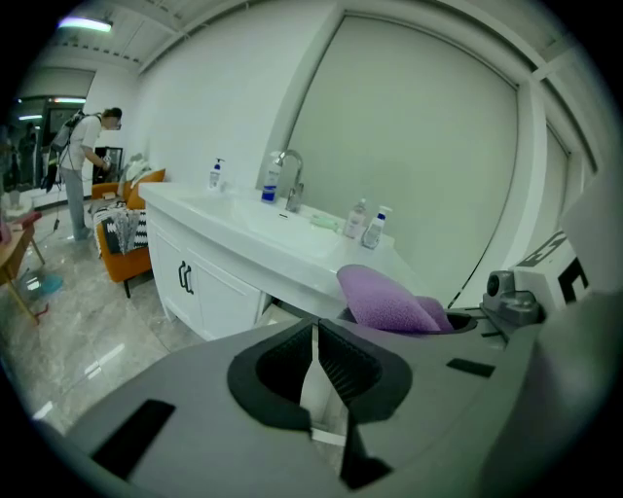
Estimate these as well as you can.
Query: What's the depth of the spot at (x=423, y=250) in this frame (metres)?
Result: About 0.796 m
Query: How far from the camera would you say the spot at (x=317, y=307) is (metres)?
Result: About 0.306 m
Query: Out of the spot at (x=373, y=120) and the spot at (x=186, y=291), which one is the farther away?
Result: The spot at (x=373, y=120)
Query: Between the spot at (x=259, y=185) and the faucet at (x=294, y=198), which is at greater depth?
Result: The spot at (x=259, y=185)
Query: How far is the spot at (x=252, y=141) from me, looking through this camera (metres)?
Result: About 0.681 m
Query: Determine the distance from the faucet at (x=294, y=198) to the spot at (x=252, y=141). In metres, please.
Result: About 0.455 m
